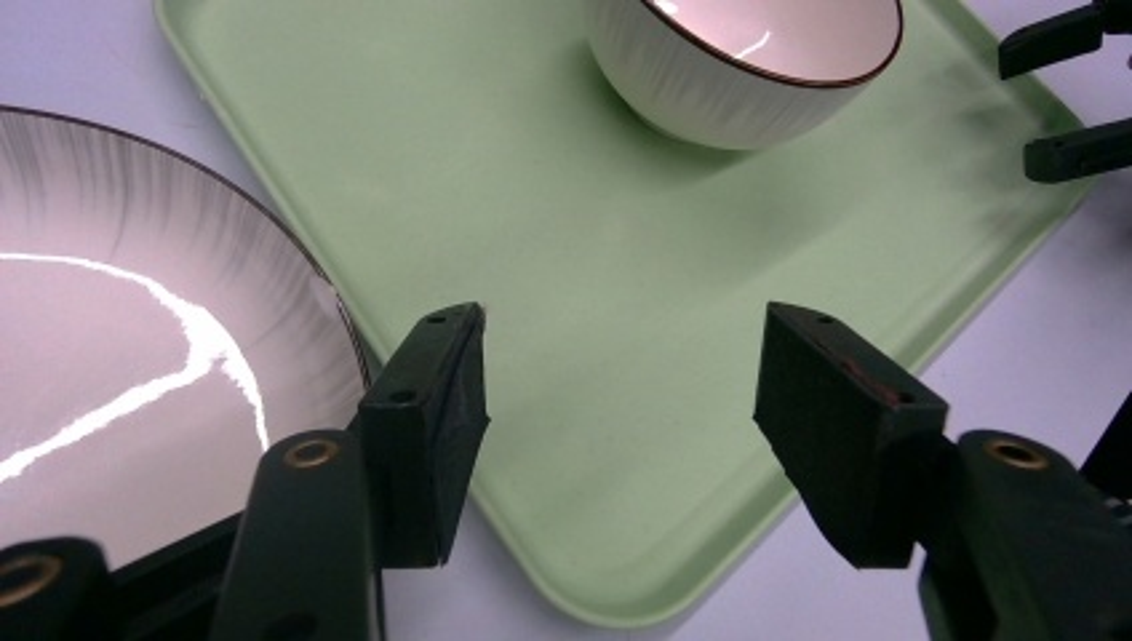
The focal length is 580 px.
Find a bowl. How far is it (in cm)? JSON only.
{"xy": [738, 73], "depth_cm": 17.2}
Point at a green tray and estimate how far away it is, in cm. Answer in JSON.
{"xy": [468, 177], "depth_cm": 20.6}
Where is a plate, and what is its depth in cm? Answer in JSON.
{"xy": [177, 359], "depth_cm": 15.3}
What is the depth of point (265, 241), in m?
0.153
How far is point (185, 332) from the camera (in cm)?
15.5
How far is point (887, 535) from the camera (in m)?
0.075
